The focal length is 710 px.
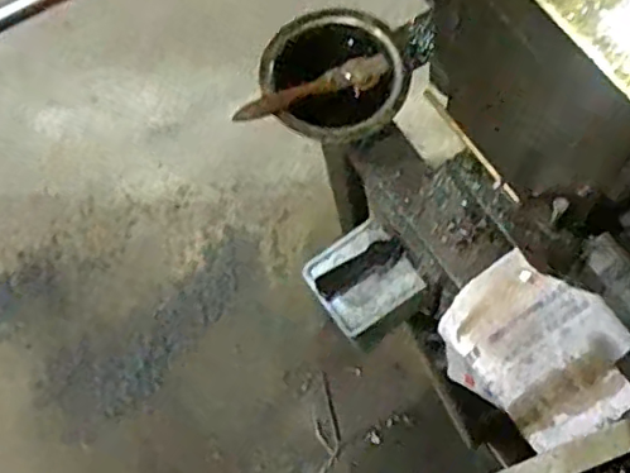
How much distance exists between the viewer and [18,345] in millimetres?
1445

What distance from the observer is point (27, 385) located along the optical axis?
56.04 inches

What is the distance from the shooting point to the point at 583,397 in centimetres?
56.5

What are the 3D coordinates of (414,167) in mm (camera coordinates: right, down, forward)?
(95, -65, 667)

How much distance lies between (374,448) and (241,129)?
697 mm

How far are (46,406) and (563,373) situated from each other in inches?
44.01

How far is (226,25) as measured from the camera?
65.91 inches

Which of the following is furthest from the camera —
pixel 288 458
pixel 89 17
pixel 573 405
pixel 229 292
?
pixel 89 17

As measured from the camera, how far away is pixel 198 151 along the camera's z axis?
152.8cm

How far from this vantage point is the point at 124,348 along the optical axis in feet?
4.643

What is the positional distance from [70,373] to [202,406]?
0.910 feet

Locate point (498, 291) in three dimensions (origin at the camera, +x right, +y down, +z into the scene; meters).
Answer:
(0.160, 0.048, 0.610)

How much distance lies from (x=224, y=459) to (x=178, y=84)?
0.813 meters

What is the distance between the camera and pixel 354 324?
0.682m

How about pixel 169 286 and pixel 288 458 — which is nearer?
pixel 288 458

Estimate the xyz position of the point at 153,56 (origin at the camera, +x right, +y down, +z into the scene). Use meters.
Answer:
(-0.366, -0.410, 1.659)

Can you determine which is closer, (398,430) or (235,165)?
(398,430)

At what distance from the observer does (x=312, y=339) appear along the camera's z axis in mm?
1373

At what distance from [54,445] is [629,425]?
122.0 cm

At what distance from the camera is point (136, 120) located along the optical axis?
1564 mm

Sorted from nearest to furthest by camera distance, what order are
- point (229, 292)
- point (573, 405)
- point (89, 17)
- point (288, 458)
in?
point (573, 405) < point (288, 458) < point (229, 292) < point (89, 17)

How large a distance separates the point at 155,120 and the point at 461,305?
1089mm
